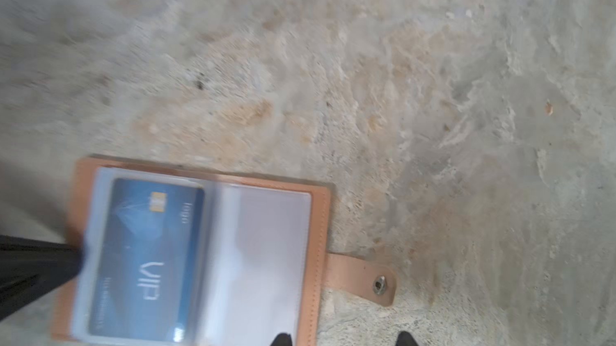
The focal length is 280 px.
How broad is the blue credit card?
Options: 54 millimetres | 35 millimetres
54 millimetres
